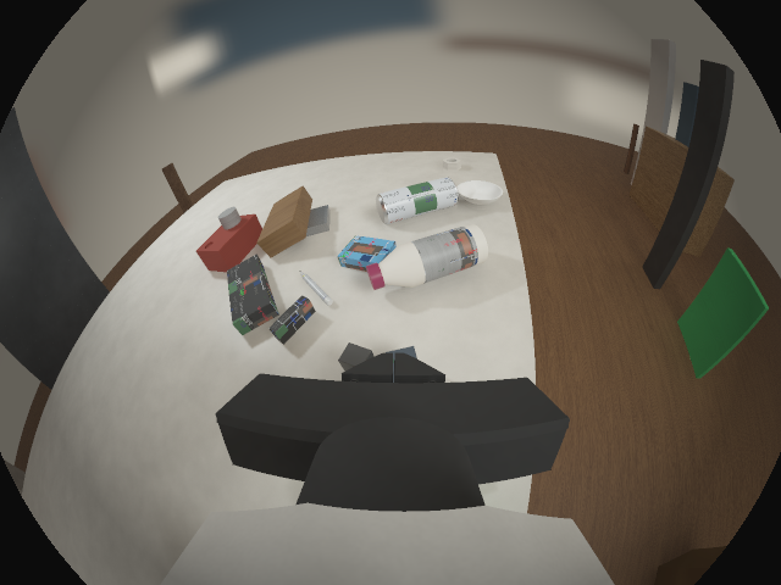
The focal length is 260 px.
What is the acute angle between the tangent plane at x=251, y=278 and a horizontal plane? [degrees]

0°

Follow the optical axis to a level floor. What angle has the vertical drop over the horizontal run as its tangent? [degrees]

46°

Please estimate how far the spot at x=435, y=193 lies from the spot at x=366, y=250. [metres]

0.154 m

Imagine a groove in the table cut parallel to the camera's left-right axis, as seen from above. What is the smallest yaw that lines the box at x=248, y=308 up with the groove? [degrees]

58°

